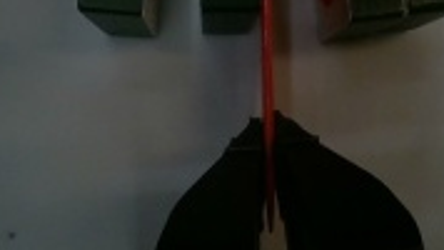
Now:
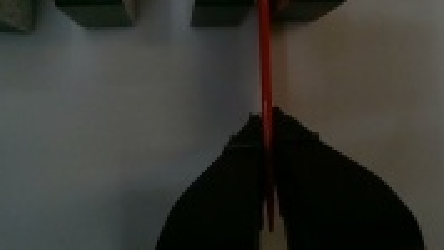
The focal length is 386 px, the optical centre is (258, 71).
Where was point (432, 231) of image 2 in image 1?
out of view
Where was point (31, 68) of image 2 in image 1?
[155, 70]
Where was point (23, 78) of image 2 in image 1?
[148, 79]
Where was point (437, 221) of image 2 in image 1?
out of view
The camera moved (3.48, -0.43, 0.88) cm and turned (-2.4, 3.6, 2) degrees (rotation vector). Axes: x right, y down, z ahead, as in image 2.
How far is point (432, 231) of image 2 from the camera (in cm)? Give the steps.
Same point in image 1: out of view, so can't triangulate
Depth ≈ 16.4 cm
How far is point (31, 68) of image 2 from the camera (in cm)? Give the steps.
Same point in image 1: (155, 70)
Lens distortion: small
With the camera's turn undone = (155, 70) rotated by (2.4, -3.6, -2) degrees = (128, 58)
Shift in x = 128 − 31 = 97 px
Pixels from centre = 128 − 258 = -130 px
Depth = (focal length × move right − pixels from centre × move ahead) / shift = (386 × 3.48 − (-130) × 0.88) / 97 = (1343.28 − (-114.4)) / 97 = 1457.68 / 97 = 15.0 cm
